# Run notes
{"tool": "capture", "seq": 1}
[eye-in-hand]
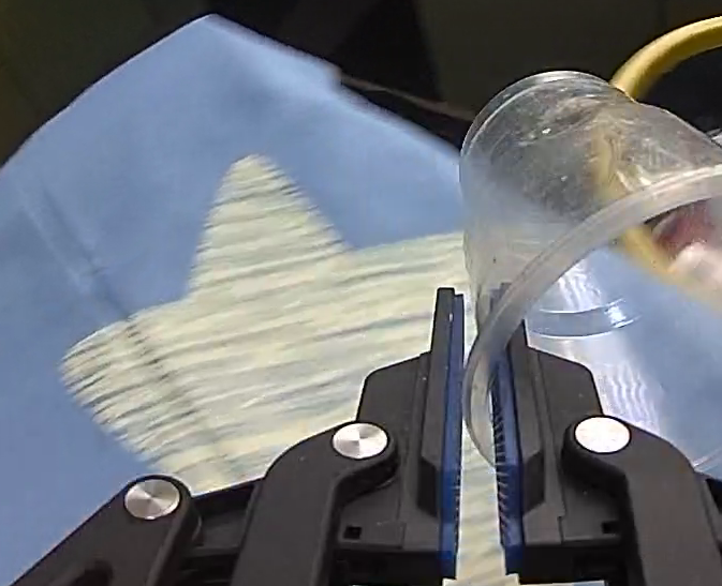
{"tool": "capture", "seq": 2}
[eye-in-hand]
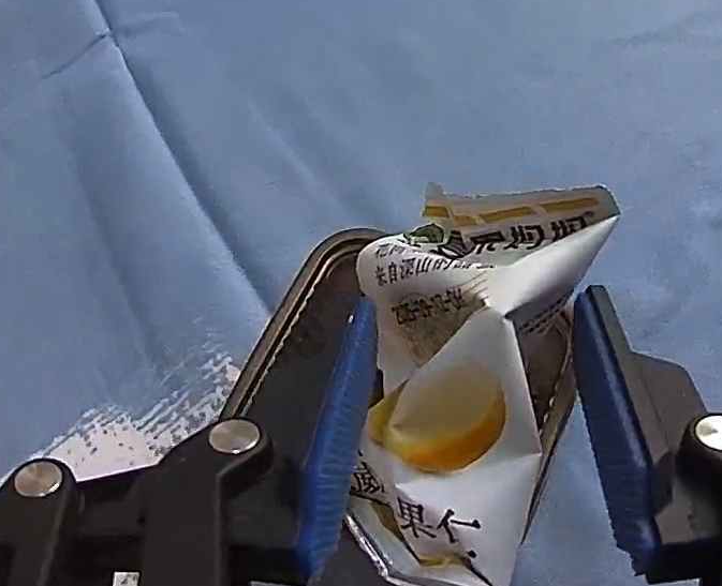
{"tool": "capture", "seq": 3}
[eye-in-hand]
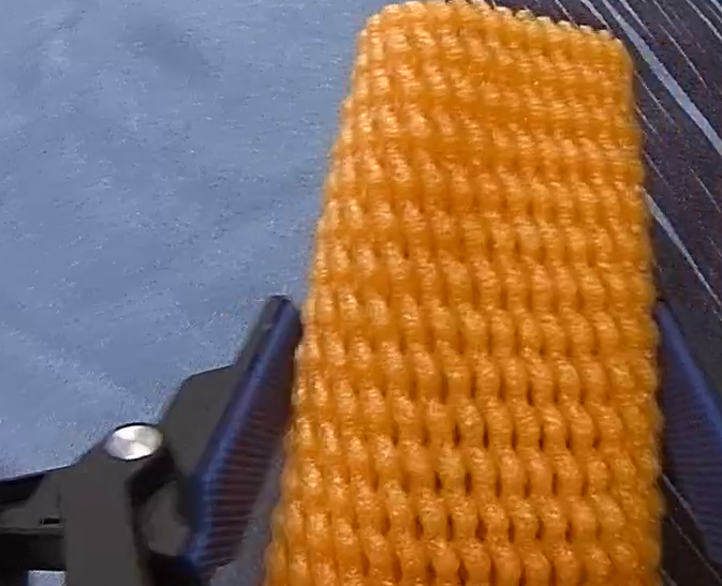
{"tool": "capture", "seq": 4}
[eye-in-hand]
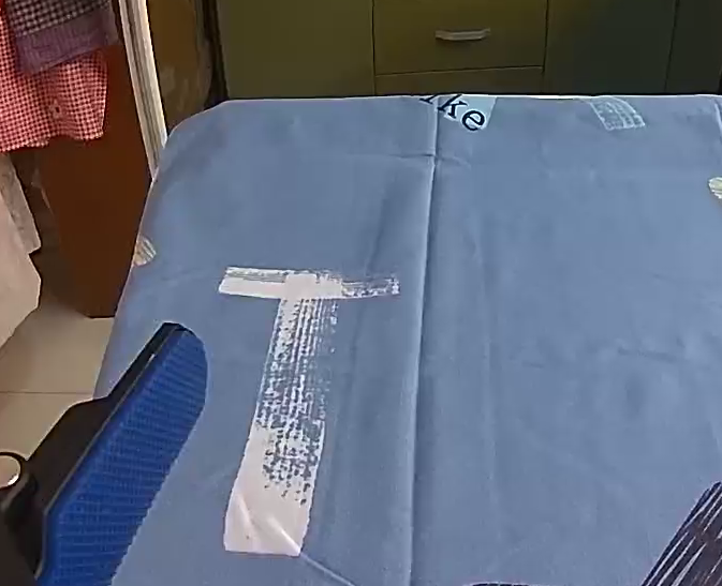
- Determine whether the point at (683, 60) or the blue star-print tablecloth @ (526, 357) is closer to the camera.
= blue star-print tablecloth @ (526, 357)
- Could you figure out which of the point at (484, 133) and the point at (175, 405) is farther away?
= point at (484, 133)
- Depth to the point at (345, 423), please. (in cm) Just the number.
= 34.1
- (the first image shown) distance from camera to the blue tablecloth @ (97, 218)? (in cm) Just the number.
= 31.6
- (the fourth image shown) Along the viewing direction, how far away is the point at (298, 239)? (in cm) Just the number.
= 46.4
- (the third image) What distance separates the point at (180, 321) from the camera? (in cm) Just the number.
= 13.4
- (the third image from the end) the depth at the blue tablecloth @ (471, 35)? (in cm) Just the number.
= 21.4
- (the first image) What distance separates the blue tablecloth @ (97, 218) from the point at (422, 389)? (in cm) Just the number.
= 26.2
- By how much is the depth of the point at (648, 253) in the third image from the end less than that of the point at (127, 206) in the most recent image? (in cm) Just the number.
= 106.3
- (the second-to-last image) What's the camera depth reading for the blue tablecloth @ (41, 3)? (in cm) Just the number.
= 16.0
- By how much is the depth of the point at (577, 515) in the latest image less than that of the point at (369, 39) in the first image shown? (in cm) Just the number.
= 82.6
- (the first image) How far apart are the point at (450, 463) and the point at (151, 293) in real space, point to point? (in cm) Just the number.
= 23.3
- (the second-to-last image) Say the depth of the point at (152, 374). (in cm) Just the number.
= 13.2
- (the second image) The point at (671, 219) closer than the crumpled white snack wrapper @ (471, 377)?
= No.
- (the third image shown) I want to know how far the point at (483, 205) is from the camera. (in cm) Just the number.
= 10.2
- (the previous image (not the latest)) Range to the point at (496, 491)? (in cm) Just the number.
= 9.0
